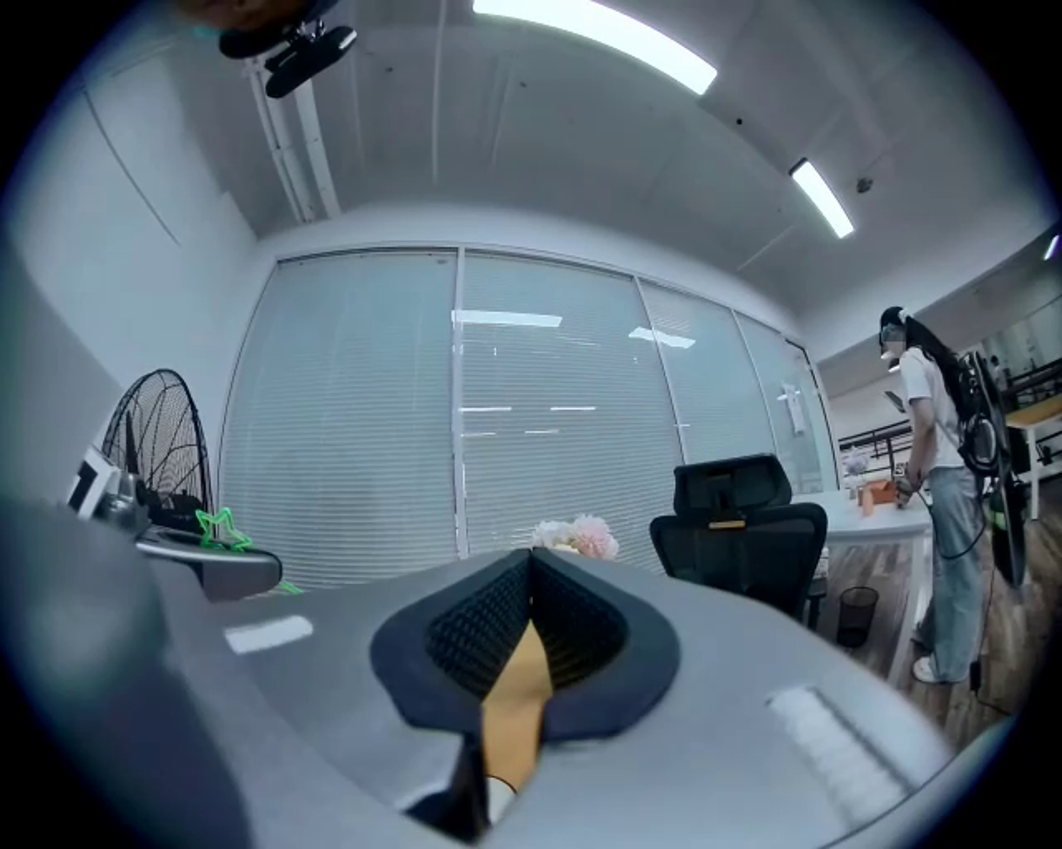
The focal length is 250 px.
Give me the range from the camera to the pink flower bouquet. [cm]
32.9 cm
